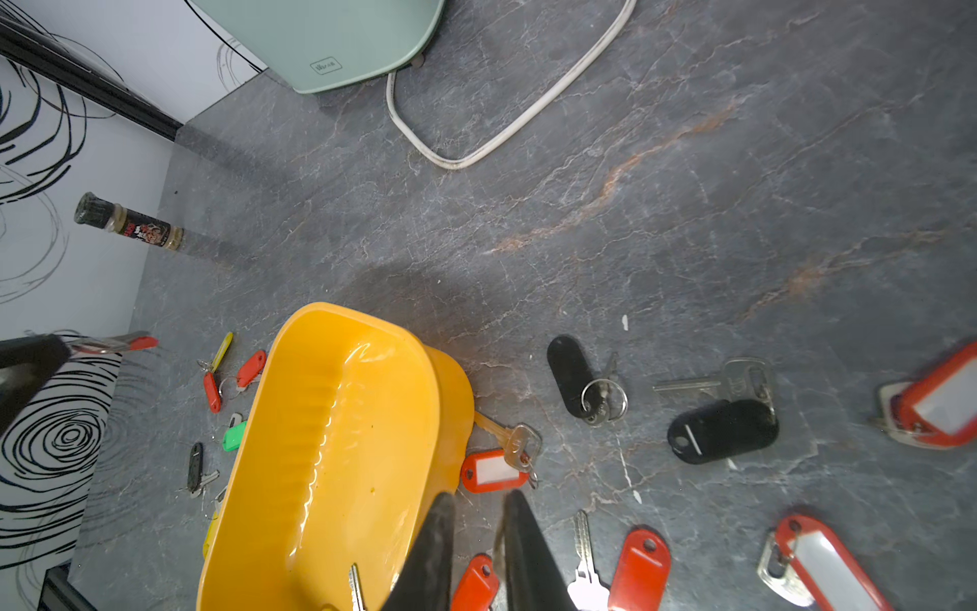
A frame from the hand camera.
Operator: A bar sliding in from the left side of the image would reach which one last, the labelled red tag at x=486, y=472 or the red-tagged key at x=642, y=563?
Robot: the red-tagged key
Operator: Which way would a fan aimed from the red-tagged key at x=642, y=563 at the labelled red tag at x=486, y=472 push the air, left or right as seen by the camera?
Robot: left
